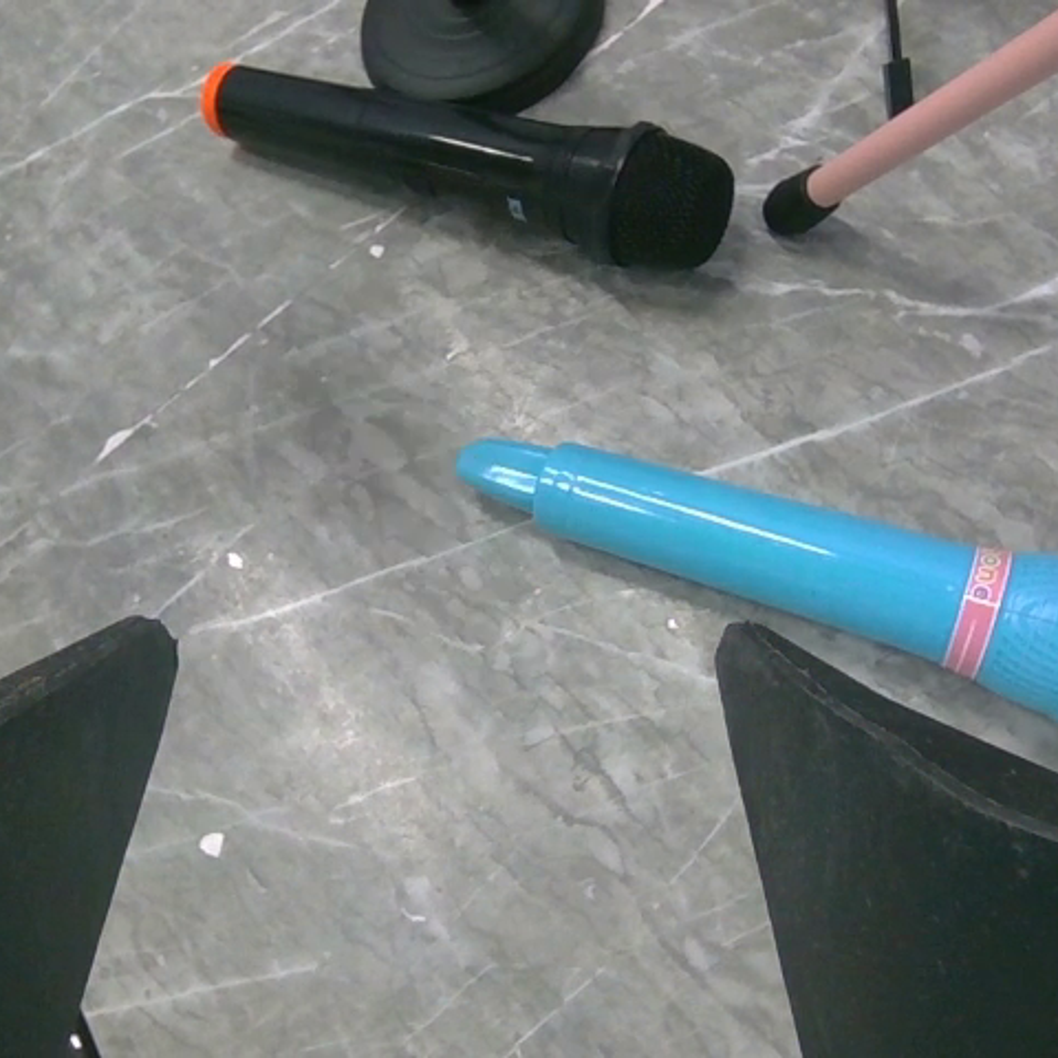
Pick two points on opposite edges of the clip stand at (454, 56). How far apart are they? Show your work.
True size ≈ 10.0 cm
Endpoints: (362, 56), (585, 56)
Size in the image = 585 - 362 = 223 px
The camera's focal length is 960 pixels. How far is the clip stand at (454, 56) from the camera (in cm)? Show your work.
Distance from the camera = focal length · true size / size in the image = 960 · 10.0 / 223 = 43.0 cm
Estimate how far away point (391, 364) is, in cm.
38.4
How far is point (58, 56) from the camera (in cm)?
51.0
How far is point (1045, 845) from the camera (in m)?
0.065
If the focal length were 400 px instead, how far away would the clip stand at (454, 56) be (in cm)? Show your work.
Distance from the camera = focal length · true size / size in the image = 400 · 10.0 / 223 = 17.9 cm
